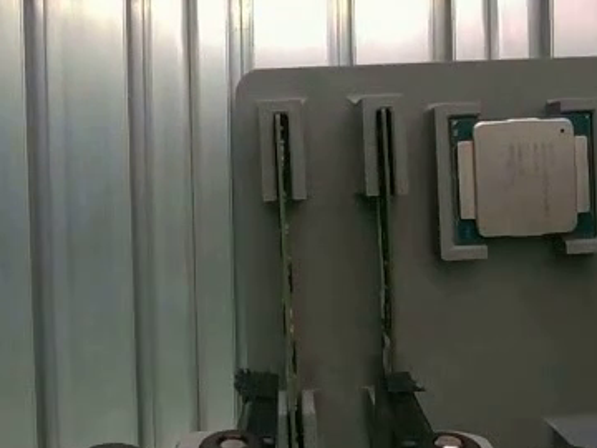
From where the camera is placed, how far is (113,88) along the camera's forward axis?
9.94 inches

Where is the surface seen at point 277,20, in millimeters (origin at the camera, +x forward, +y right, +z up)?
(252, -8, 80)

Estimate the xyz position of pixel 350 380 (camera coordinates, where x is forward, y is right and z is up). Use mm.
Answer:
(255, 20, -60)

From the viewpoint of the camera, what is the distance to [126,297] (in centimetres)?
25.8

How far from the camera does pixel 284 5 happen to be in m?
0.252

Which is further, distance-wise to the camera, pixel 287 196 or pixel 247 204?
pixel 247 204

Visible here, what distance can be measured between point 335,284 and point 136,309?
79 millimetres

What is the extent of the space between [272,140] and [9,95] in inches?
4.24

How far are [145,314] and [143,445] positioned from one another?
0.052 m

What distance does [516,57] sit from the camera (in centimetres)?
25.6

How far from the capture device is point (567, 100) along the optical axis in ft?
0.797

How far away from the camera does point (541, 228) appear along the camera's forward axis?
0.789 feet

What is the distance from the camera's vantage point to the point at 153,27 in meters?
0.251

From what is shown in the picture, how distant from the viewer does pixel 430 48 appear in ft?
0.837

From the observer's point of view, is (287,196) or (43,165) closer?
(287,196)

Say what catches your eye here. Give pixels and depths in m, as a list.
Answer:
- silver processor chip (524,175): 0.238 m

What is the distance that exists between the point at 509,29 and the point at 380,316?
12.5 centimetres
